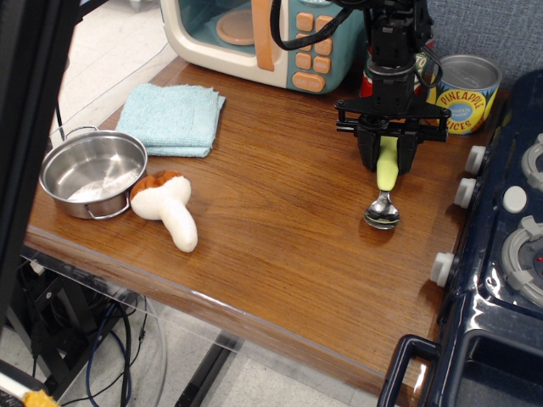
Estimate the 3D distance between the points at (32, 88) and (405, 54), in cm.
32.8
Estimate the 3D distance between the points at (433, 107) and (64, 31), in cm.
37.0
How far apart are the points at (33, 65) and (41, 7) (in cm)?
1.6
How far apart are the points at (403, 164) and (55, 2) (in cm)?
38.8
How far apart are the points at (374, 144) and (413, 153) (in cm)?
4.1
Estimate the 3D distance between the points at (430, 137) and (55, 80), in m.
0.374
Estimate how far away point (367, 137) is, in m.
0.478
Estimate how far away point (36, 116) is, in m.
0.154
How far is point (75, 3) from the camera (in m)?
0.151
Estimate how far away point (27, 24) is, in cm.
14.0
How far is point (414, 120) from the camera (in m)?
0.465
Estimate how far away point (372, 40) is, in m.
0.418
